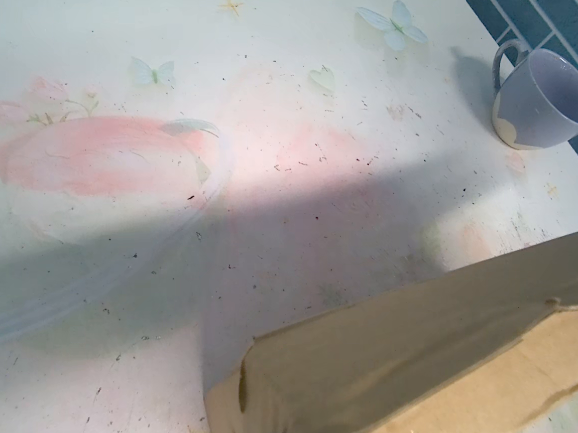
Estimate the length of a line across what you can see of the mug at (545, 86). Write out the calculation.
Physical span ≈ 12.4 cm
Edge pixels: (544, 147), (546, 49)
Span in the image = √((546 − 544)² + (147 − 49)²) = 98 px
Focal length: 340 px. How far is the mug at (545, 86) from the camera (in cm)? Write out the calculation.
Distance from the camera = focal length × physical span ÷ span in the image = 340 × 12.4 ÷ 98 = 43.0 cm
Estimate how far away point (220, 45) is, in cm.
38.1
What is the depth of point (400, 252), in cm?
35.8
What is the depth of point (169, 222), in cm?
29.1
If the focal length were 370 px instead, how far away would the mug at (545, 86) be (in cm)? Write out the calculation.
Distance from the camera = focal length × physical span ÷ span in the image = 370 × 12.4 ÷ 98 = 46.8 cm
